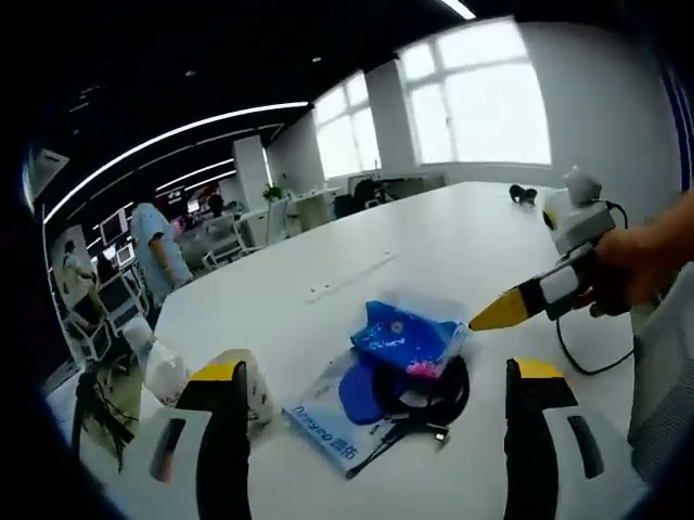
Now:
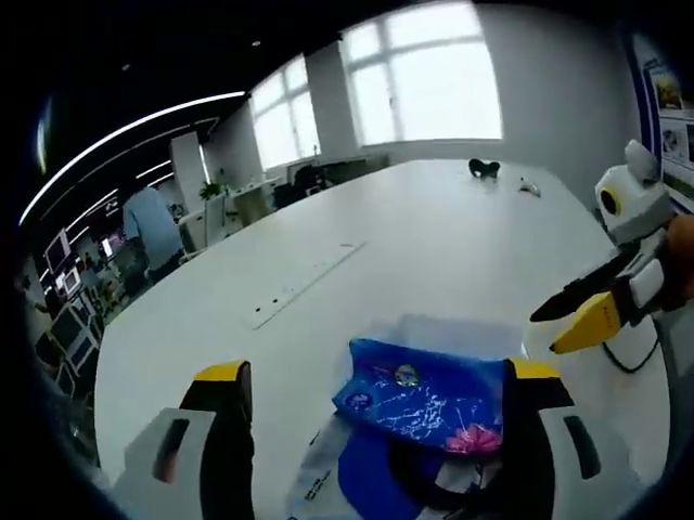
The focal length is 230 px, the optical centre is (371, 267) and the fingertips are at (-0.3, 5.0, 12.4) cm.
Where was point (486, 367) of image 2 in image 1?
[441, 326]
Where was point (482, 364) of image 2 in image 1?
[439, 324]
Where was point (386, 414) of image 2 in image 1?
[379, 347]
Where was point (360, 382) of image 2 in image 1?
[370, 330]
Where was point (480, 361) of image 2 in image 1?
[439, 322]
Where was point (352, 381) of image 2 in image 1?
[365, 329]
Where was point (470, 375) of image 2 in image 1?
[431, 330]
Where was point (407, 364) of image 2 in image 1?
[399, 321]
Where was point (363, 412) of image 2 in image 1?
[367, 346]
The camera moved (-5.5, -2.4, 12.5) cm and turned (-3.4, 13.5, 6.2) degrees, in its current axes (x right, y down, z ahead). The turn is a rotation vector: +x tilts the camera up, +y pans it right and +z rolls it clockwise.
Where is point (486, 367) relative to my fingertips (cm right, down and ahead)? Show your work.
Match in image 1: (441, 326)
Lens distortion: too large to triangulate
Depth by eye: about 13.3 cm
Right of the camera: about 7.9 cm
Down from the camera: about 6.9 cm
Offset = (right, down, depth) - fingertips = (7.9, 6.9, 13.3) - (-0.3, 5.0, 12.4) = (8.2, 1.9, 0.9) cm
If I closed now, would that point be between the fingertips? no
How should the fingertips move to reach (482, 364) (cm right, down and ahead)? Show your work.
Match in image 1: (439, 324)
Lens distortion: too large to triangulate
Depth by eye: about 13.6 cm
Right of the camera: about 7.7 cm
Down from the camera: about 6.7 cm
Offset = (right, down, depth) - fingertips = (7.7, 6.7, 13.6) - (-0.3, 5.0, 12.4) = (8.0, 1.7, 1.2) cm
If I closed now, would that point be between the fingertips? no
